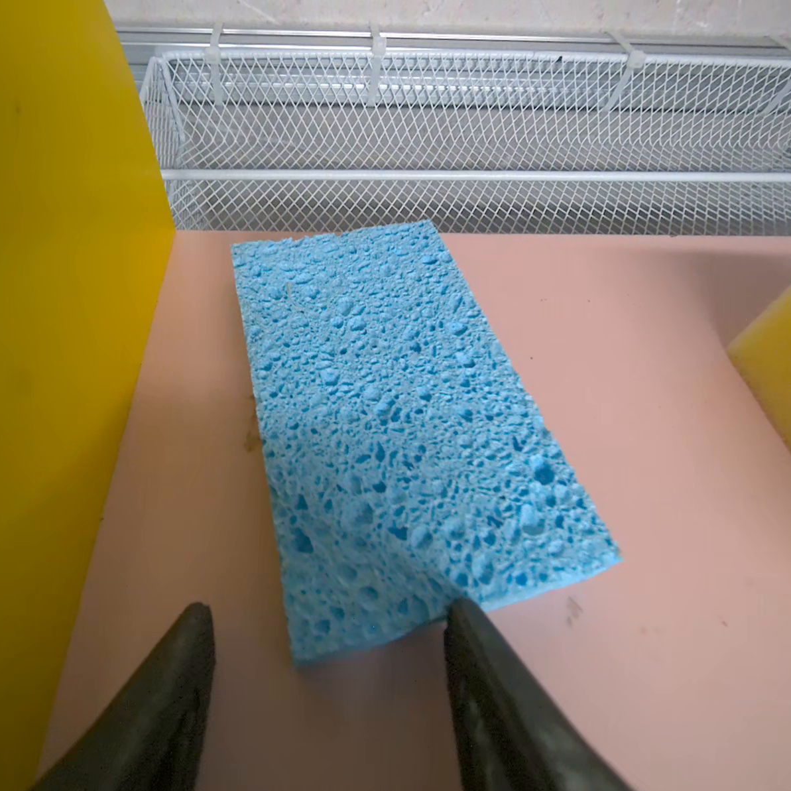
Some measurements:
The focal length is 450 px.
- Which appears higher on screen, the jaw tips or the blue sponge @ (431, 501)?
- The blue sponge @ (431, 501) is higher in the photo.
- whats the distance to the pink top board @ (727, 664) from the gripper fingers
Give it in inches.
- Roughly 3.5 inches.
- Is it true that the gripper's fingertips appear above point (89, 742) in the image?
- Yes.
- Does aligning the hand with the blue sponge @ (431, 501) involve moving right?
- yes
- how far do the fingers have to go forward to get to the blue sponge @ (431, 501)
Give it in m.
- I'd say 0.018 metres.
